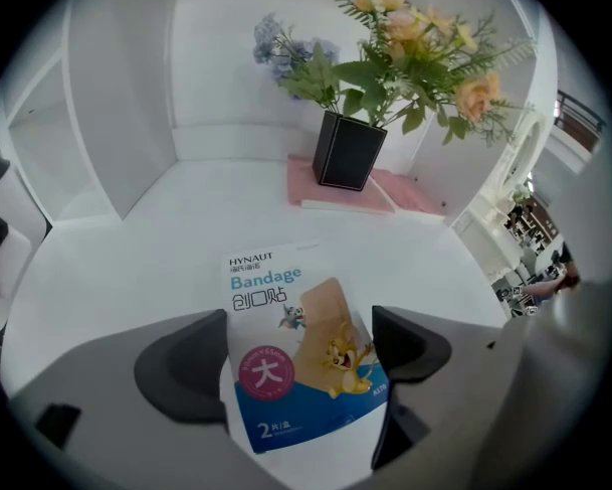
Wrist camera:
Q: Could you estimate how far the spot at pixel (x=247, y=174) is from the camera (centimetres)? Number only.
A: 27.1
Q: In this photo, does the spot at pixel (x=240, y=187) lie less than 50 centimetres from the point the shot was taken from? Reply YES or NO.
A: YES
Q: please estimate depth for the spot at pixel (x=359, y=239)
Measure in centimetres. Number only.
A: 21.1
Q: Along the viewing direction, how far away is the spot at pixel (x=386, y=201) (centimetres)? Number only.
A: 28.0
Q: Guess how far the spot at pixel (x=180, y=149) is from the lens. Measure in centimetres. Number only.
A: 25.6
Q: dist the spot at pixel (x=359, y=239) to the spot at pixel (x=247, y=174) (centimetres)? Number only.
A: 24.1
